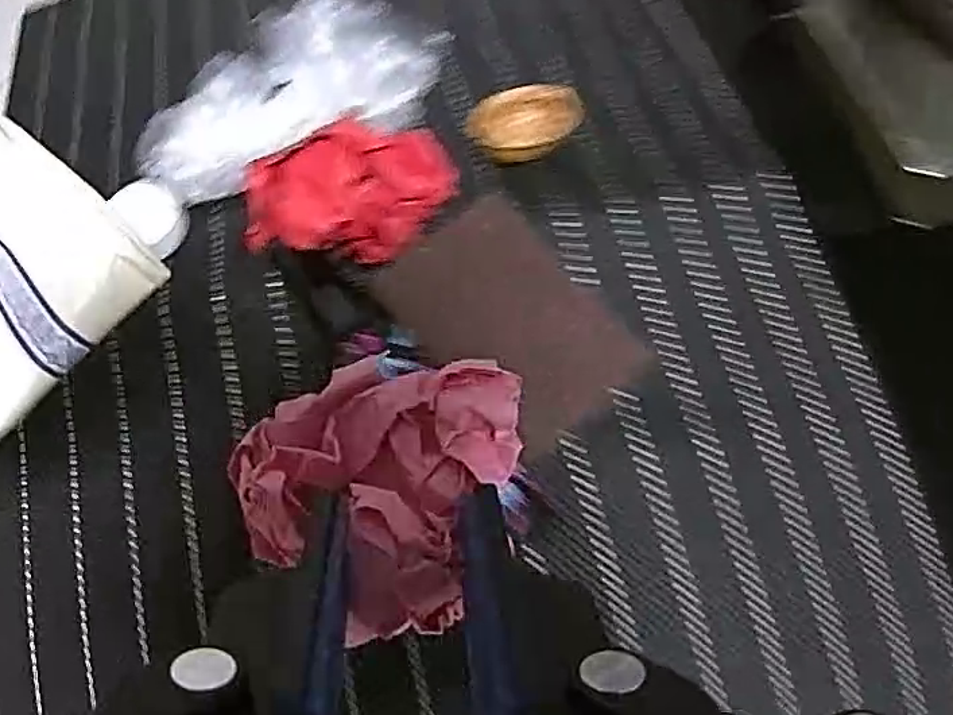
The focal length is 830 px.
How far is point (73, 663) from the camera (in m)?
0.232
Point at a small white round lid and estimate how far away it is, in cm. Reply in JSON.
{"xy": [157, 212], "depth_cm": 29.3}
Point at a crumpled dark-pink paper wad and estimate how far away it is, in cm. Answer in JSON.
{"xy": [383, 475], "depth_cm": 13.9}
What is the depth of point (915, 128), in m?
0.274
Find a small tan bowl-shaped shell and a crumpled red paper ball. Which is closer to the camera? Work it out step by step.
Small tan bowl-shaped shell: pixel (525, 118), depth ≈ 29.3 cm
Crumpled red paper ball: pixel (349, 186), depth ≈ 24.3 cm
Comparison: 24.3 < 29.3
Closer to the camera: crumpled red paper ball
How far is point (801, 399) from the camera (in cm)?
24.3
